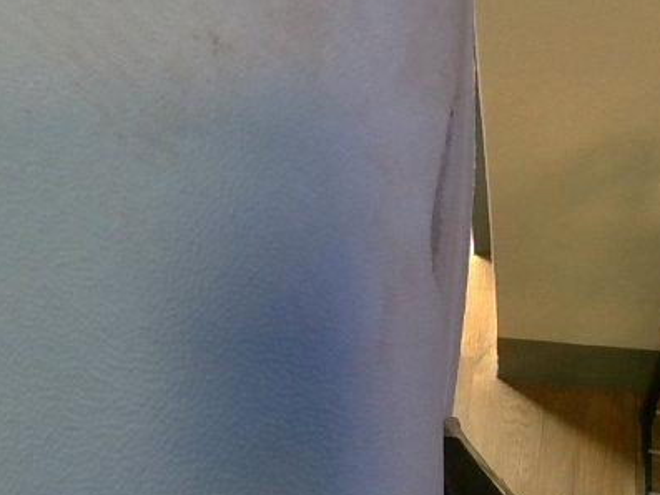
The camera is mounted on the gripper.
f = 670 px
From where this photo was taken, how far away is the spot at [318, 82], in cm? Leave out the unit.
6.4
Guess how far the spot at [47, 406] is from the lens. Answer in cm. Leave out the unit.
5.9
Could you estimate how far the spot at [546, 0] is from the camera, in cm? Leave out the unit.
47.0
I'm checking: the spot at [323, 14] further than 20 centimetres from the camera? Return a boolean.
false
